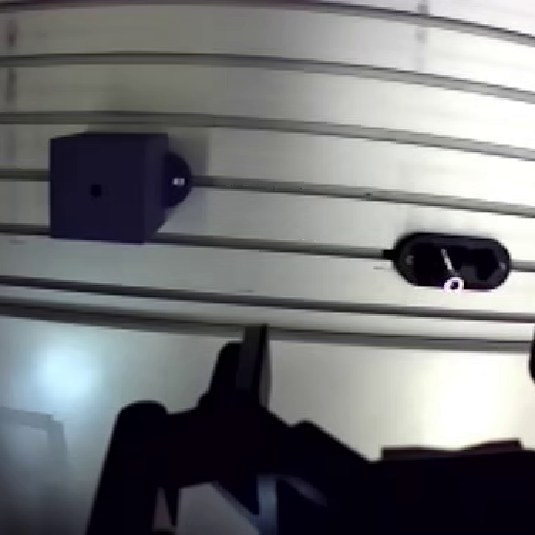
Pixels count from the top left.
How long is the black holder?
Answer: 0.111 m
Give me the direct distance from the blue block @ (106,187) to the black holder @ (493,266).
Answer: 0.309 m
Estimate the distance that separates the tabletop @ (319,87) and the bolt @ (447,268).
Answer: 0.178 m
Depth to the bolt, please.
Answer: 0.433 m
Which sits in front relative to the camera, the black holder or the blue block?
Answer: the blue block
